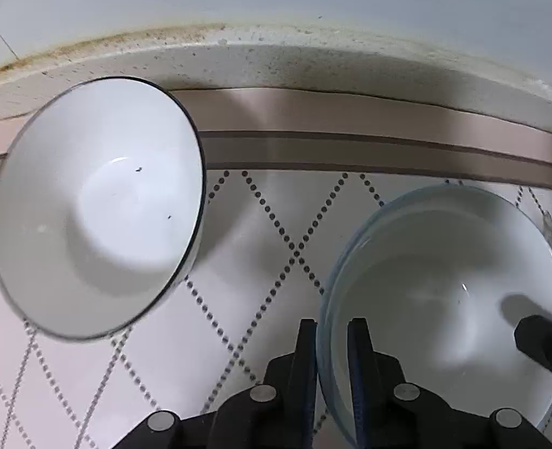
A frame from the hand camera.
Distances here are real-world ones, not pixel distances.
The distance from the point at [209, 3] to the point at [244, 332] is 17.1 cm.
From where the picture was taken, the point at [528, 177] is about 19.5 cm away.
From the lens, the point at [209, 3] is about 14.1 cm away.
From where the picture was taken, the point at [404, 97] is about 19.9 cm away.
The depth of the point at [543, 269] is 11.5 cm.
